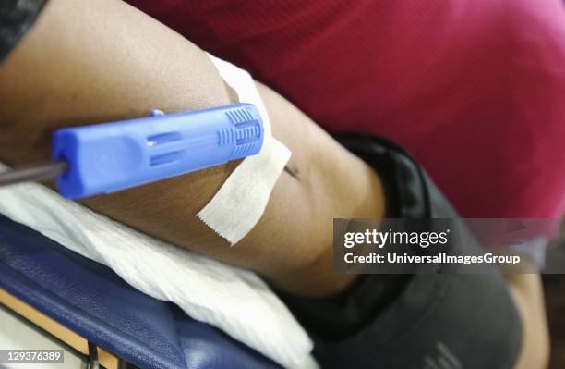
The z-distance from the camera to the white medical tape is 0.33 metres.
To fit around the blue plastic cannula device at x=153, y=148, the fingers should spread 0.02 metres.
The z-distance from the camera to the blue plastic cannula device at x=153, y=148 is 0.27 metres.
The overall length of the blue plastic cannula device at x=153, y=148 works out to 0.07 metres.
